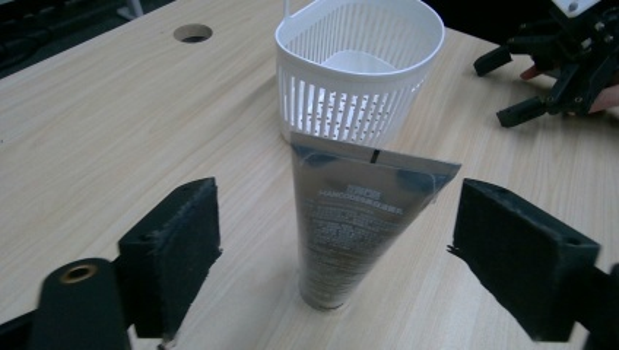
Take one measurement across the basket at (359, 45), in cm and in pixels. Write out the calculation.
True size ≈ 11.4 cm
Edge pixels: (276, 72), (425, 72)
Size in pixels = 425 - 276 = 149 px
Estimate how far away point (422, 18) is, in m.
0.292
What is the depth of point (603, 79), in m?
0.302
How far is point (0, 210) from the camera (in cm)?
24.1
